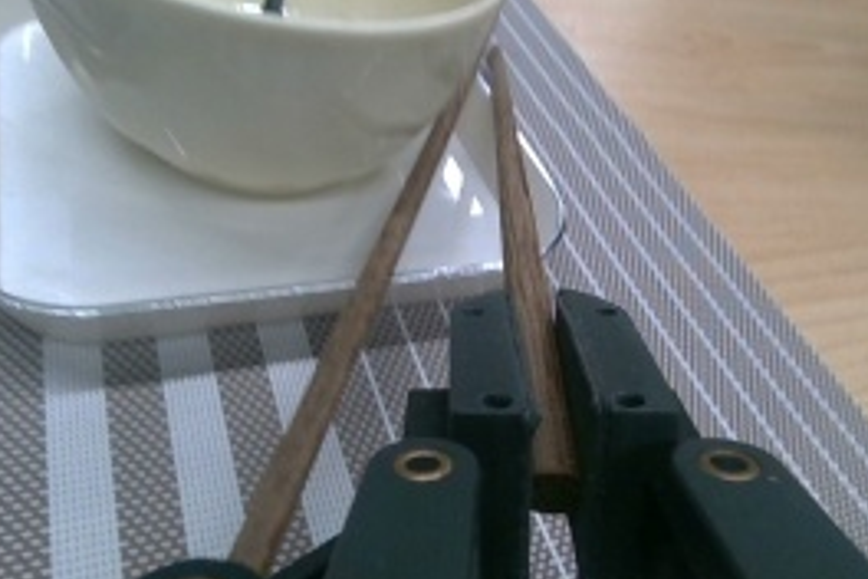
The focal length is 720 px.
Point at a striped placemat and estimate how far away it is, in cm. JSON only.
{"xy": [1, 468], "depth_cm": 13.5}
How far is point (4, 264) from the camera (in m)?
0.161
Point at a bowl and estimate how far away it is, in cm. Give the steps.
Pixel: (277, 103)
Endpoints: (60, 55), (478, 55)
Span in the image = 478 − 60 = 418 px
True span ≈ 9.7 cm
Depth = focal length × true span / span in the image = 720 × 9.7 / 418 = 16.7 cm
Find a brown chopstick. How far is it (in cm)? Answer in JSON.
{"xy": [550, 495], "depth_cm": 8.4}
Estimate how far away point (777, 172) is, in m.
0.294
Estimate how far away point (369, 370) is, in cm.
17.3
